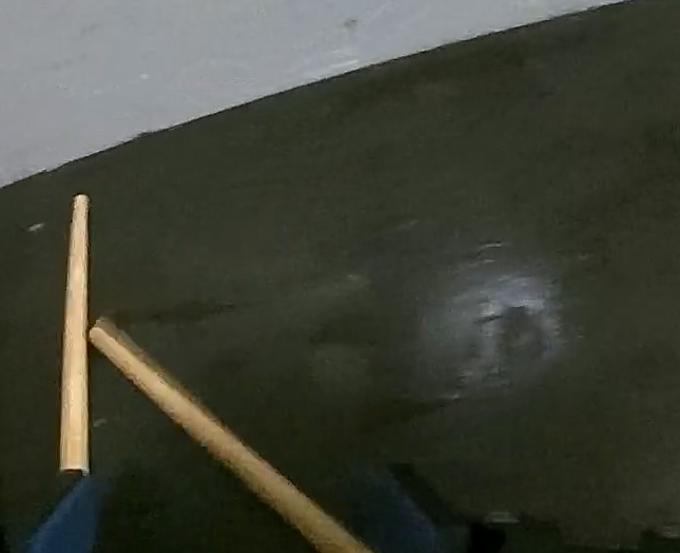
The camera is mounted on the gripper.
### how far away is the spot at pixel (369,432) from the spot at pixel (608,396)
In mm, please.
59

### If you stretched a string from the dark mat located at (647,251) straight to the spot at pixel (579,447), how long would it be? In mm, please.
57

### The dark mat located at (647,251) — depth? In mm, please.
196

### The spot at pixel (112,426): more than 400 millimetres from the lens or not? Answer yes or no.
no

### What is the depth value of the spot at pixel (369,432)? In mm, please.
188

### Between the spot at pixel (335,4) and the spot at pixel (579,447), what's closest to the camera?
spot at pixel (579,447)

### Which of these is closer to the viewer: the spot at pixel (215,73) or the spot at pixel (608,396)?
spot at pixel (608,396)

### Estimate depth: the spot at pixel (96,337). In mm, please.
217

